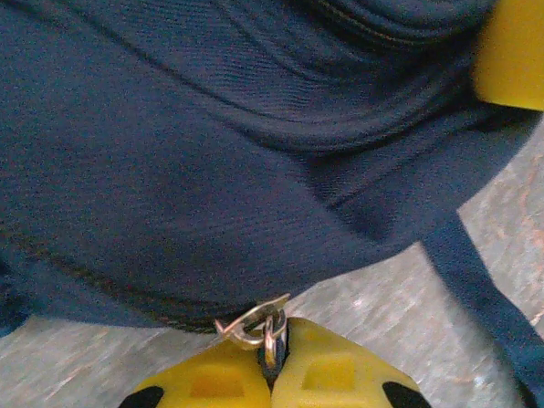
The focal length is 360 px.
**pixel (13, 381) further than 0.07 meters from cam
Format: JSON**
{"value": true}

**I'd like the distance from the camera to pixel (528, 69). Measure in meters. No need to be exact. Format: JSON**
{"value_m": 0.07}

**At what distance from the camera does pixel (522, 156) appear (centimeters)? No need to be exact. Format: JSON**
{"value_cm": 19}

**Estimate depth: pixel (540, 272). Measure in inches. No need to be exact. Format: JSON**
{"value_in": 7}

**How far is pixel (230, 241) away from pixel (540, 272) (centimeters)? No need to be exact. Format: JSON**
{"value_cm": 17}

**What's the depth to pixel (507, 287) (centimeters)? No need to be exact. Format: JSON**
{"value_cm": 16}

